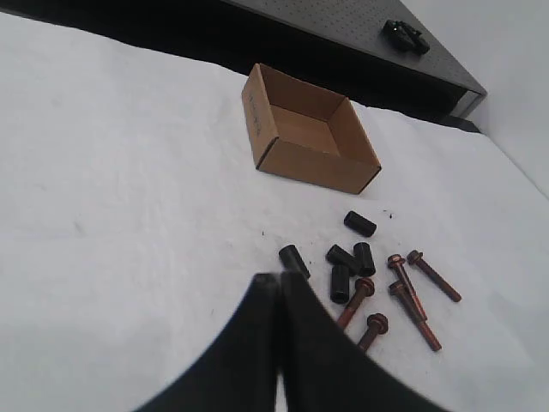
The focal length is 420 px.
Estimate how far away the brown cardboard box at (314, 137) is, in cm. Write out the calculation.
Actual size: about 17.9 cm
Edges: (245, 110), (379, 163)
Size in pixels = sqrt((379 - 245)^2 + (163 - 110)^2) = 144 px
Depth = focal length * actual size / size in pixels = 420 * 17.9 / 144 = 52.2 cm
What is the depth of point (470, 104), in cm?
96.1
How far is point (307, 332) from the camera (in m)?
0.085
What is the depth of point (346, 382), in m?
0.068
